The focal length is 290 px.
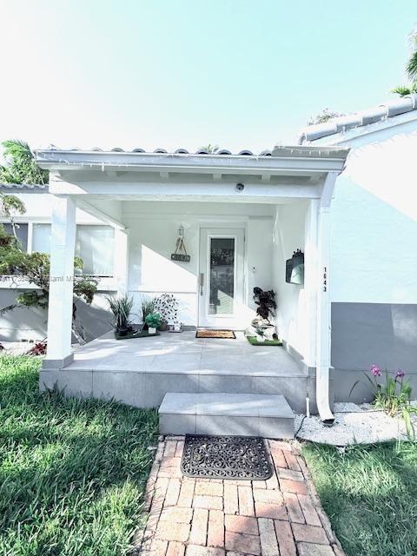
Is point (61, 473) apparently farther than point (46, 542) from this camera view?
Yes

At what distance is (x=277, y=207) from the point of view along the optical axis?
692 centimetres

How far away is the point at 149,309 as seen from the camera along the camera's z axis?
727 cm

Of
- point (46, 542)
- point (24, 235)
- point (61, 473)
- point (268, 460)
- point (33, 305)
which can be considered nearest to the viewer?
point (46, 542)

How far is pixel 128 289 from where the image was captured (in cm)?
759

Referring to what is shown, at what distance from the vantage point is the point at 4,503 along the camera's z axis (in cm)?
226

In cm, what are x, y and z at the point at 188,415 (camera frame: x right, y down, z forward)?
(-24, 167, 350)

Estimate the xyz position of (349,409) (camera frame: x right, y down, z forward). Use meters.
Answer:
(2.13, 1.98, 4.34)

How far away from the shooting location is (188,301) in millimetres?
7574

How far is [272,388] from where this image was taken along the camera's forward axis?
13.6ft

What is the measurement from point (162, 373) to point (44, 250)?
542cm

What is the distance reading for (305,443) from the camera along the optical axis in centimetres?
346

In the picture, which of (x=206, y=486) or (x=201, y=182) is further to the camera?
(x=201, y=182)

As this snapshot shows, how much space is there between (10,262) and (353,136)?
665 cm

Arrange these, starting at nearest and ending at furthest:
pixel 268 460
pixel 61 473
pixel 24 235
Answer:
pixel 61 473, pixel 268 460, pixel 24 235

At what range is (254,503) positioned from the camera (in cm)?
249

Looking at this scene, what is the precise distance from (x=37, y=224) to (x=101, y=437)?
20.8 ft

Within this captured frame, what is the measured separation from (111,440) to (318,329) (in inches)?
116

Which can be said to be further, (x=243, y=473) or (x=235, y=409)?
(x=235, y=409)

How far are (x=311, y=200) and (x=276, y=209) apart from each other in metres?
2.94

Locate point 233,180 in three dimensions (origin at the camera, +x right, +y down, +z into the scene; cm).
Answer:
(35, -140, 412)

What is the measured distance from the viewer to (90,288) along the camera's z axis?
6367mm

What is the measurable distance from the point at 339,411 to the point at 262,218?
4741mm
